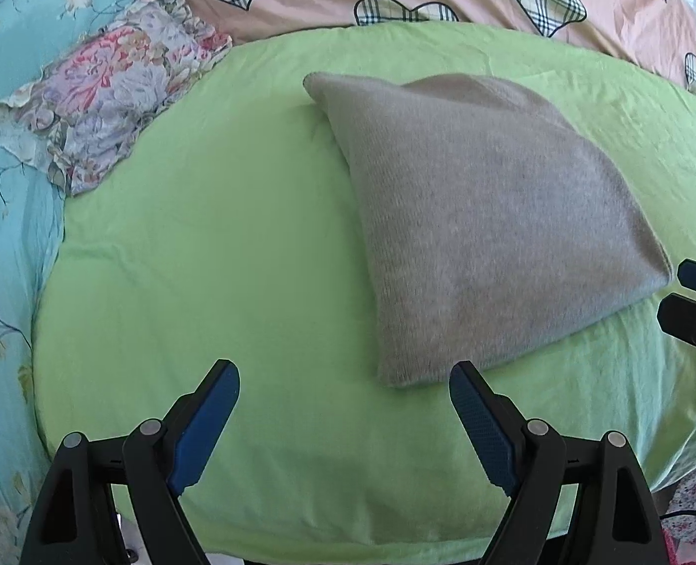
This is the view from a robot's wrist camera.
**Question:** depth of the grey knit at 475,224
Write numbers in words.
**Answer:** sixteen centimetres

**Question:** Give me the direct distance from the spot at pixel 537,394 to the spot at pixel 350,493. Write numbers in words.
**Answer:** twelve centimetres

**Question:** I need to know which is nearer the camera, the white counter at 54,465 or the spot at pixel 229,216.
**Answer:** no white counter visible

